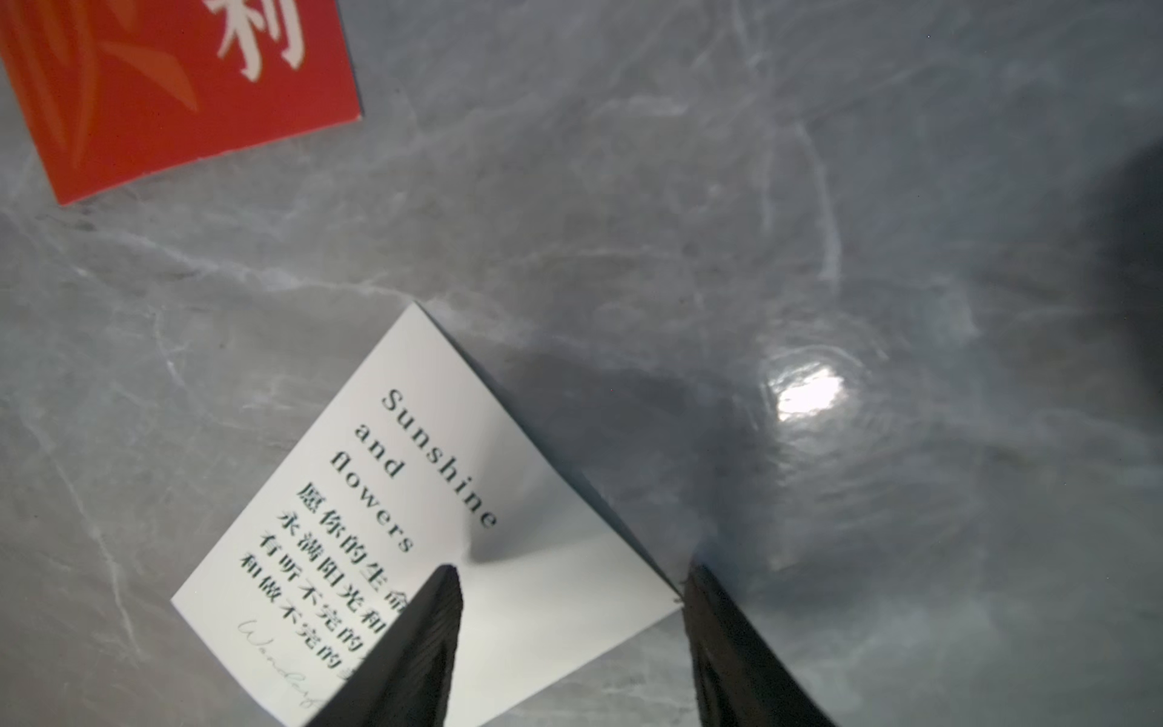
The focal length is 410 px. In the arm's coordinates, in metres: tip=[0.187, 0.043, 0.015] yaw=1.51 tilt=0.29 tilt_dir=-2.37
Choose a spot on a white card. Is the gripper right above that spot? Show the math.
White card: at (414, 483)
Going straight down, the gripper lands at: (578, 562)
Error right in the picture ≈ -0.043 m
Error up in the picture ≈ 0.015 m
Picture right, in the arm's axes = (cos(yaw), sin(yaw)) = (cos(1.51), sin(1.51)) = (0.061, 0.998)
Picture up, in the arm's axes = (-sin(yaw), cos(yaw)) = (-0.998, 0.061)
Move = error right · picture right + error up · picture up = -0.043 · (0.061, 0.998) + 0.015 · (-0.998, 0.061) = (-0.018, -0.042) m
Goal = tip + move = (0.187, 0.043) + (-0.018, -0.042) = (0.169, 0.001) m
Length of the move = √((-0.018)² + (-0.042)²) = 0.046 m
Lined up (within 0.02 m)? 0.046 ≥ 0.02, so no
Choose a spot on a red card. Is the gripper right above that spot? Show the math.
Red card: at (147, 86)
Going straight down, the gripper lands at: (578, 562)
Error right in the picture ≈ -0.101 m
Error up in the picture ≈ 0.104 m
Picture right, in the arm's axes = (cos(yaw), sin(yaw)) = (cos(1.51), sin(1.51)) = (0.061, 0.998)
Picture up, in the arm's axes = (-sin(yaw), cos(yaw)) = (-0.998, 0.061)
Move = error right · picture right + error up · picture up = -0.101 · (0.061, 0.998) + 0.104 · (-0.998, 0.061) = (-0.110, -0.094) m
Goal = tip + move = (0.187, 0.043) + (-0.110, -0.094) = (0.077, -0.051) m
Length of the move = √((-0.110)² + (-0.094)²) = 0.145 m
Lined up (within 0.02 m)? 0.145 ≥ 0.02, so no
